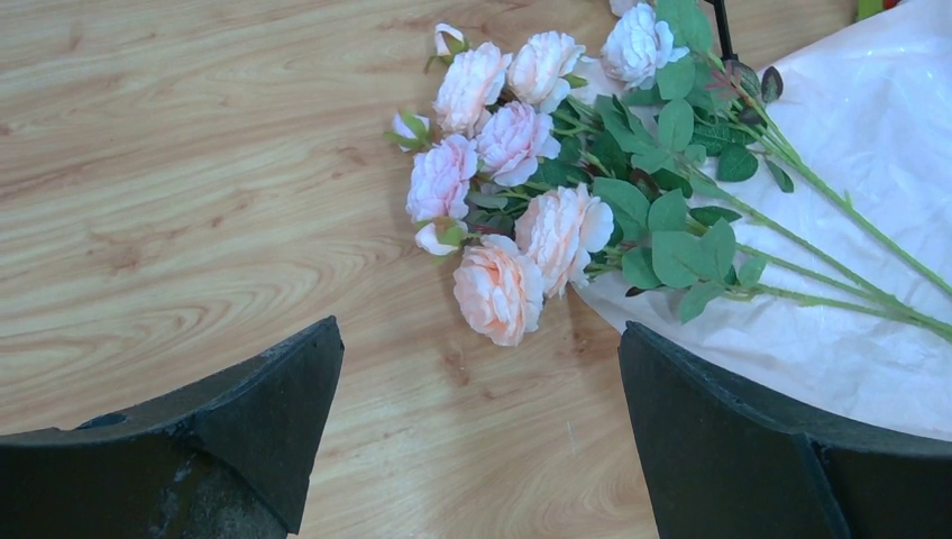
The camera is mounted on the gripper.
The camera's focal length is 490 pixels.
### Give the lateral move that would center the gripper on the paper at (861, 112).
317 millimeters to the right

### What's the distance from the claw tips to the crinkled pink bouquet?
around 248 millimeters

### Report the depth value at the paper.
around 403 millimeters

